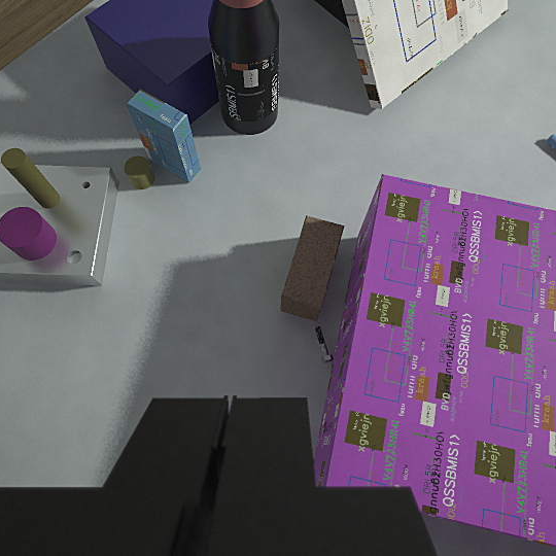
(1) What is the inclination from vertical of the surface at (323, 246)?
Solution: 90 degrees
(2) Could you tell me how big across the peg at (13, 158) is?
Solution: 13 mm
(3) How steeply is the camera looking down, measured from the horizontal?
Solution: 70 degrees
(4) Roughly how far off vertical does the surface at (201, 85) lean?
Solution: 0 degrees
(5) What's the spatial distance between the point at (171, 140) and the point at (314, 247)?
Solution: 109 mm
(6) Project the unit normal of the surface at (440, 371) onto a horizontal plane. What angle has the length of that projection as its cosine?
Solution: 90 degrees
